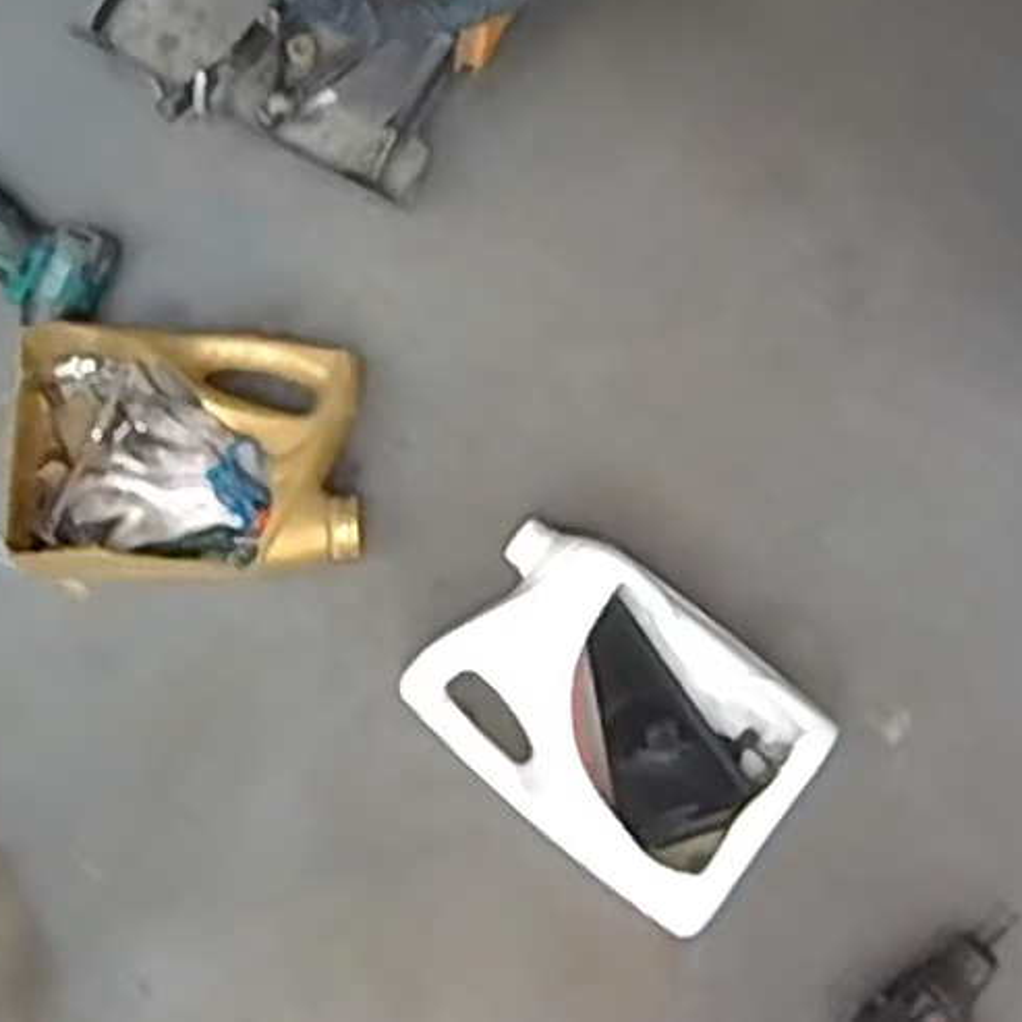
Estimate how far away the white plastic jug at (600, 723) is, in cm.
120.1
